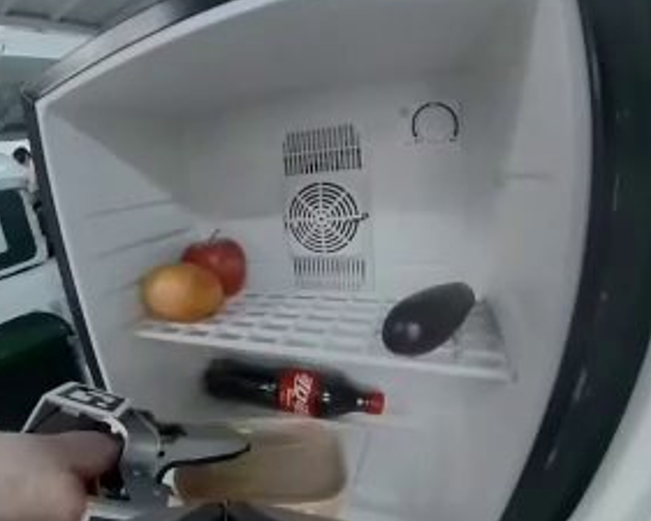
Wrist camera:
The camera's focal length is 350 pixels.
Operator: Depth to the apple located at [218, 262], please. (in cm) No need to be exact. Digits only.
Robot: 39
Operator: Give the depth of the cola bottle located at [297, 390] relative to the camera. (in cm) No need to be exact. Digits only.
Robot: 41
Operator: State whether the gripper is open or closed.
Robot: The gripper is open.
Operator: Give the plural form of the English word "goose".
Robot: Geese
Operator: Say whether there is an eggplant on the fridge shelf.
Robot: Yes, there is.
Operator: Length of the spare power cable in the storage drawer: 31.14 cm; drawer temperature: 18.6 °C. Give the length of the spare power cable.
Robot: 31.14 cm
Operator: From the camera's point of view, which is nearer: the point at [466, 89] or the point at [98, 295]?
Robot: point at [98, 295]
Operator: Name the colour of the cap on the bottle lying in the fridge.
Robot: The bottle's cap is red.
